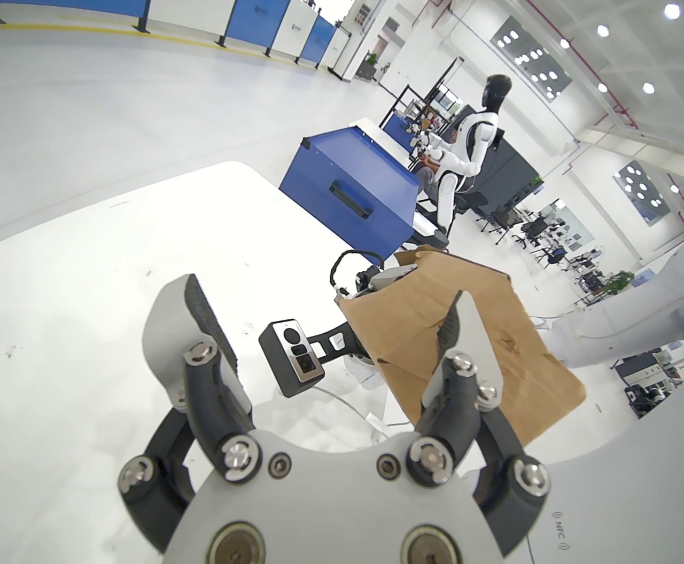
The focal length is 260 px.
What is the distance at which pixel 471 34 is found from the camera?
467.2cm

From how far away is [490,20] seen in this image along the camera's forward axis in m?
4.446

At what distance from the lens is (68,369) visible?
0.259 m

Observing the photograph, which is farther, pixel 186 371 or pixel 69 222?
pixel 69 222

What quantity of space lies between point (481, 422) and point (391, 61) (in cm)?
746.0

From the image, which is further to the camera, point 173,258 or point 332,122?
point 332,122

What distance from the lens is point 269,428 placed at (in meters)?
0.340

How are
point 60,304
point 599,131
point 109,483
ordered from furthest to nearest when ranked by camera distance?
1. point 599,131
2. point 60,304
3. point 109,483

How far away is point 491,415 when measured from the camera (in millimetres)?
79

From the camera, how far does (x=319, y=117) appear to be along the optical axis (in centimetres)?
368.8

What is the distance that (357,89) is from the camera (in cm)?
546.6

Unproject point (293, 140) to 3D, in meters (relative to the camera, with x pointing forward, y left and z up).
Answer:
(2.726, 0.431, 1.601)

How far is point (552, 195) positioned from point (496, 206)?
1.947m

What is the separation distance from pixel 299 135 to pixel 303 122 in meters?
0.485

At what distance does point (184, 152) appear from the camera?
5.383ft

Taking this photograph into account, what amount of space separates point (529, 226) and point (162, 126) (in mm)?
6824

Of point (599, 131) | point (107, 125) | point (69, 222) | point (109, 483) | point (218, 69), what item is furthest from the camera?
point (599, 131)

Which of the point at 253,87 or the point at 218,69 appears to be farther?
the point at 253,87

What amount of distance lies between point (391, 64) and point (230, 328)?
7.261 meters

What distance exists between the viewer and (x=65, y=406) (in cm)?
24.0

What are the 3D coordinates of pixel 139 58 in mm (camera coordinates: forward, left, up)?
(2017, 1677, 1997)

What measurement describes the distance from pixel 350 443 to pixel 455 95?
670.3 centimetres

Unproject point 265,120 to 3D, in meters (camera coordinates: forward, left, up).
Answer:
(2.645, 0.716, 1.782)
